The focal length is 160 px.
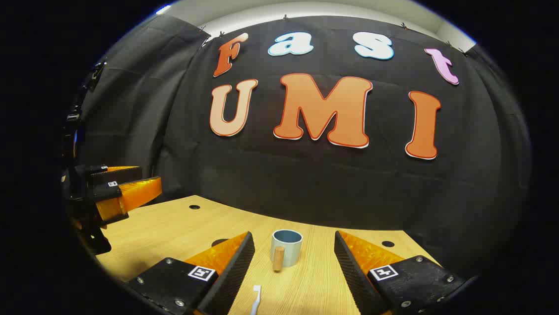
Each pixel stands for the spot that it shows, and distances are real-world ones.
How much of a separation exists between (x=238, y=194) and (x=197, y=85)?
721 mm

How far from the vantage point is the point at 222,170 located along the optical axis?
749mm

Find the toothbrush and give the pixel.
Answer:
[253,311]

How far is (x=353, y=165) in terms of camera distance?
54.0cm

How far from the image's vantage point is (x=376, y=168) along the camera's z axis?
1.673 feet

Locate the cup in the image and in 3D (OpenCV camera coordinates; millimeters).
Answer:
(286, 248), at (13, 239, 314)

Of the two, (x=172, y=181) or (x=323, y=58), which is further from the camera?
(x=172, y=181)

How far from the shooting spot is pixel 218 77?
0.744 meters

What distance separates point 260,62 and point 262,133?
0.419 meters

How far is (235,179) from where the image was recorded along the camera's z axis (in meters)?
0.724

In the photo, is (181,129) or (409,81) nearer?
(409,81)

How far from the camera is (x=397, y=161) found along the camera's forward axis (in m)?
0.472

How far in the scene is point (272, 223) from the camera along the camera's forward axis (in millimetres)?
576

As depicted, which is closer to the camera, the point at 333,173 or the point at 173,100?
the point at 333,173

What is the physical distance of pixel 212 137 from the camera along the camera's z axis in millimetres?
758

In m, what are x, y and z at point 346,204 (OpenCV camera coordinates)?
(0.266, 0.210, 0.564)

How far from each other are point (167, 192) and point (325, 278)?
868mm

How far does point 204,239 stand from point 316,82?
29.35 inches

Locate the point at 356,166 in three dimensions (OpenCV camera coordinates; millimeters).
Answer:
(285, 34, 536)
